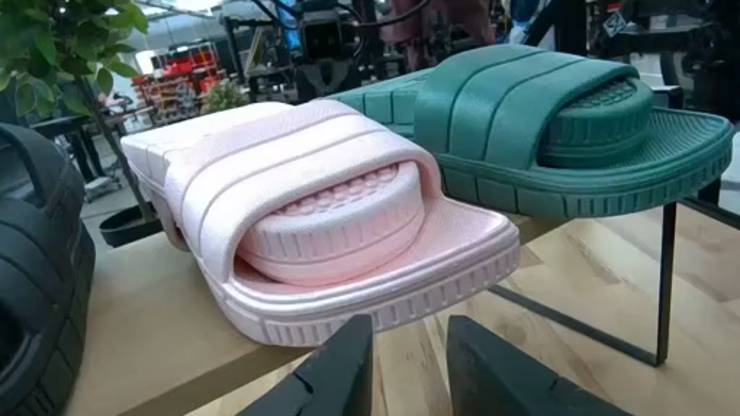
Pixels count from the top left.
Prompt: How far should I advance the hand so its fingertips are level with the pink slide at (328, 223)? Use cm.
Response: 4.3

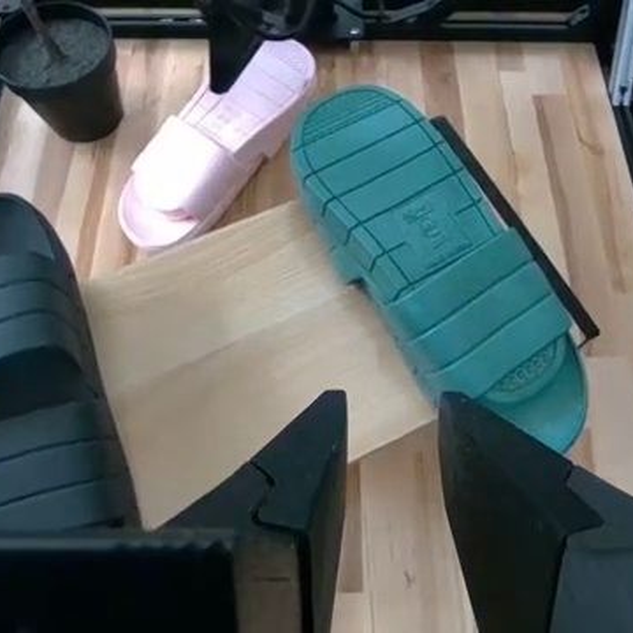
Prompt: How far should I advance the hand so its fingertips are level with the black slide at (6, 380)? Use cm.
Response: 17.6

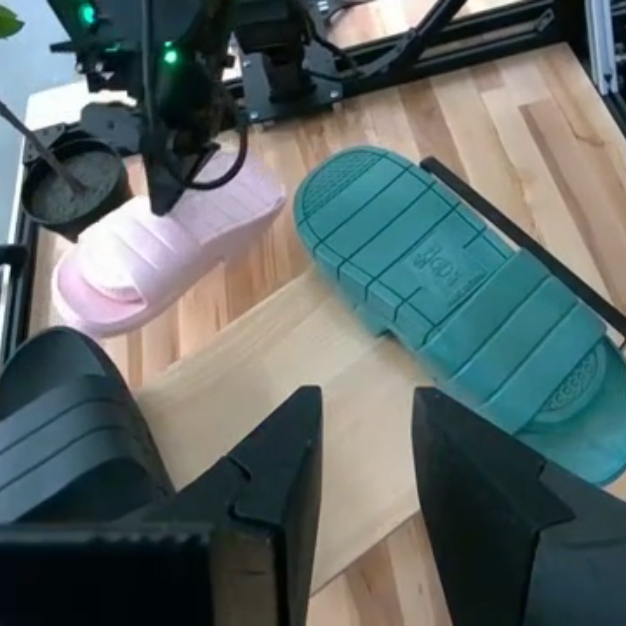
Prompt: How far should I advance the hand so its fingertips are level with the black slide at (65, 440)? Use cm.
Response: 18.4

